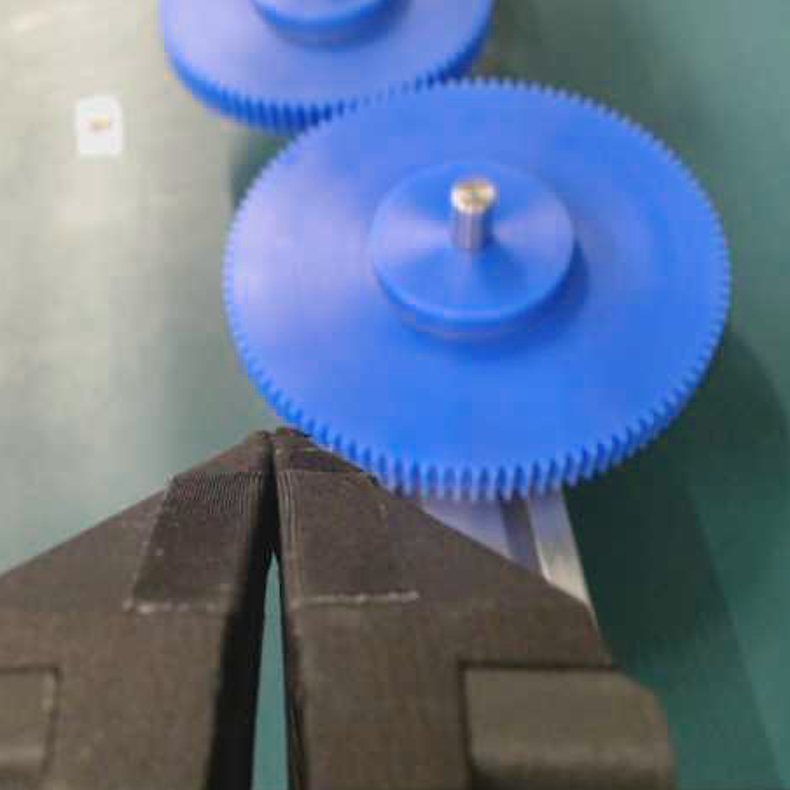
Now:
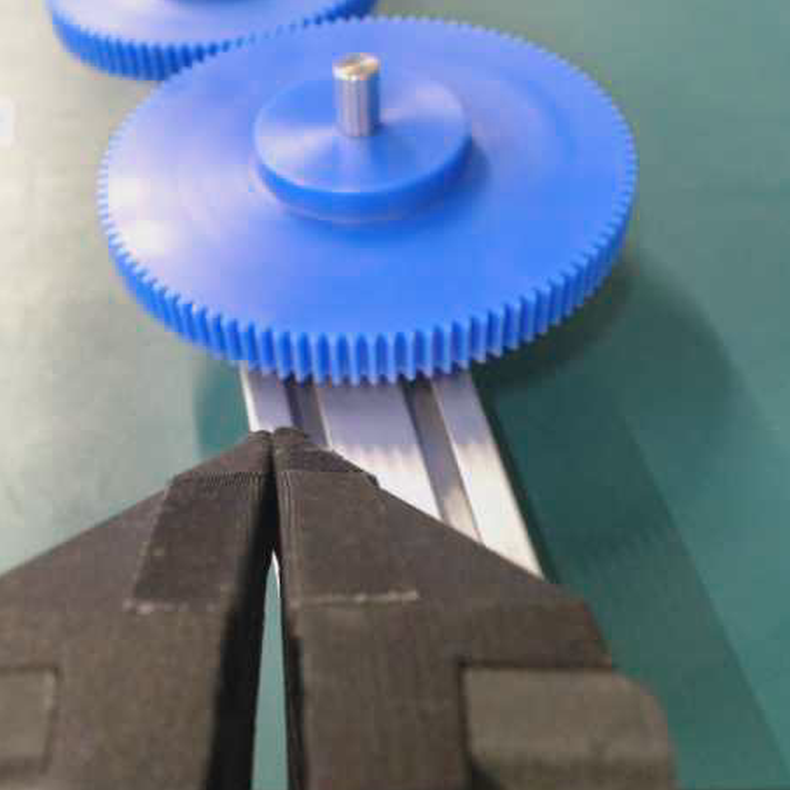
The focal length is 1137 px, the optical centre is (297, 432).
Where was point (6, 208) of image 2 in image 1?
[120, 231]
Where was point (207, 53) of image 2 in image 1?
[323, 116]
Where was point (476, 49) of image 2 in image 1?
[585, 134]
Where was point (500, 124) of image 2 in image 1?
[604, 231]
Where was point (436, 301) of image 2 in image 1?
[534, 435]
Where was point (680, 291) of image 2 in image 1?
[757, 377]
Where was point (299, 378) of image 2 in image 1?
[406, 490]
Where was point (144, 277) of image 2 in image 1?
[268, 385]
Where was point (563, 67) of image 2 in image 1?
[668, 164]
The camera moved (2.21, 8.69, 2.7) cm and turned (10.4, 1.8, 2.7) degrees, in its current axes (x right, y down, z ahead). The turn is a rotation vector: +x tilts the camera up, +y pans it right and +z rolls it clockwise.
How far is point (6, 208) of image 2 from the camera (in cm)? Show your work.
Match in image 1: (120, 231)
Lens distortion: small
Without the rotation = (120, 231) rotated by (-10.4, -1.8, -2.7) degrees = (82, 448)
Parallax in y = 448 − 208 = 240 px
Pixels from centre = 448 − 432 = 16 px
Depth = (focal length × move down − pixels from centre × move ahead) ÷ parallax = (1137 × 8.69 − 16 × 2.7) ÷ 240 = (9880.53 − 43.2) ÷ 240 = 9837.33 ÷ 240 = 41.0 cm
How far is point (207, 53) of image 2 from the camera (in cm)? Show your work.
Match in image 1: (323, 116)
Lens distortion: small
Without the rotation = (323, 116) rotated by (-10.4, -1.8, -2.7) degrees = (277, 330)
Parallax in y = 330 − 53 = 277 px
Pixels from centre = 330 − 432 = -102 px
Depth = (focal length × move down − pixels from centre × move ahead) ÷ parallax = (1137 × 8.69 − (-102) × 2.7) ÷ 277 = (9880.53 − (-275.4)) ÷ 277 = 10155.93 ÷ 277 = 36.7 cm
